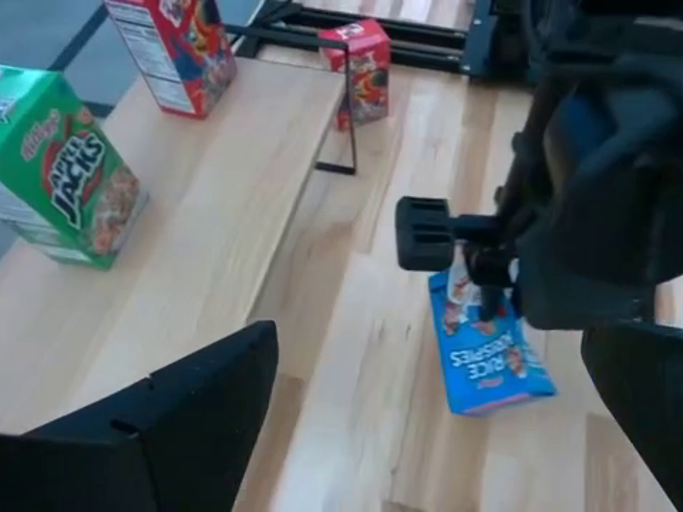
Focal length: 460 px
1. Which half of the photo, right or left, would you crop off to get rid of the green cereal box located at x=20, y=148?
A. right
B. left
B
2. To bring the green cereal box located at x=20, y=148 to the middle of the view, should the viewport pan right or left?
A. right
B. left
B
